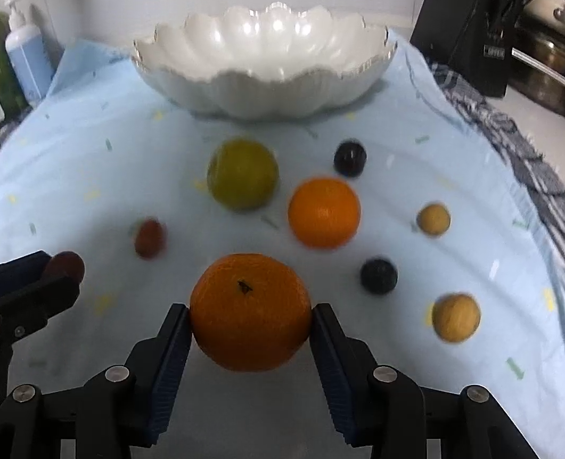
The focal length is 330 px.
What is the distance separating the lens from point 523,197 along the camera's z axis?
209mm

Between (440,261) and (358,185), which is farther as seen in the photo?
(358,185)

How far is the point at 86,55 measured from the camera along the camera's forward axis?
385 millimetres

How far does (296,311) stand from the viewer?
11.0cm

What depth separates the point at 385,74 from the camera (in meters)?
0.375

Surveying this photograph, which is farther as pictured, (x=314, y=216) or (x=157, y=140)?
(x=157, y=140)

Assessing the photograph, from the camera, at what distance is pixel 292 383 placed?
0.484ft

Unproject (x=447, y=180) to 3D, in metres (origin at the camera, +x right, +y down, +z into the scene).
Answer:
(0.133, -0.038, 0.239)

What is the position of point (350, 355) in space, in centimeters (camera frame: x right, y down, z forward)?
(2.0, 3.7, 9.0)

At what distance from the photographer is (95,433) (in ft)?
0.171

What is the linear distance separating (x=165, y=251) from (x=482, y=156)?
27.2cm

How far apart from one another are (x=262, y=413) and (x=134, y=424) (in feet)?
0.292

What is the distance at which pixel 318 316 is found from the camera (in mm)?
111

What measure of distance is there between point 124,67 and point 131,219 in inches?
12.67

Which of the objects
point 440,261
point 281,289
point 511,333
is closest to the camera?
point 281,289

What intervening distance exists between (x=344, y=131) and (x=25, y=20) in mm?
478

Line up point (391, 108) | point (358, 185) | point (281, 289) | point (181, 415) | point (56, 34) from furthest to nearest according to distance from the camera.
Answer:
point (56, 34)
point (391, 108)
point (358, 185)
point (181, 415)
point (281, 289)

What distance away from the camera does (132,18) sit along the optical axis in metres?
0.385

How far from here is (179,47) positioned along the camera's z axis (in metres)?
0.364

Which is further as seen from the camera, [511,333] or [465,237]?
[465,237]

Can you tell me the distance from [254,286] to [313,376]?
0.071 metres

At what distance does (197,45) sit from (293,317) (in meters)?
0.407

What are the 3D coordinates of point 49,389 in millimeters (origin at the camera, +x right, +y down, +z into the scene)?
(-127, 91, 133)
